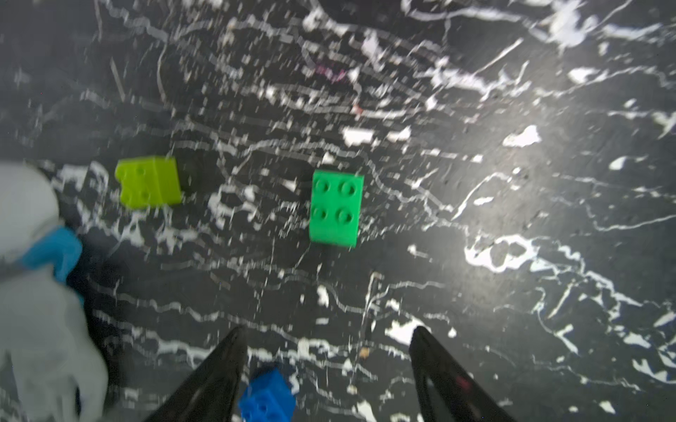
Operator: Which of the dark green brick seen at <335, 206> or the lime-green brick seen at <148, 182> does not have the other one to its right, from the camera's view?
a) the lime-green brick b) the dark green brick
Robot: b
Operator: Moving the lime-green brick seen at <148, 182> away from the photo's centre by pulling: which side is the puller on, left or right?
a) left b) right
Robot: a
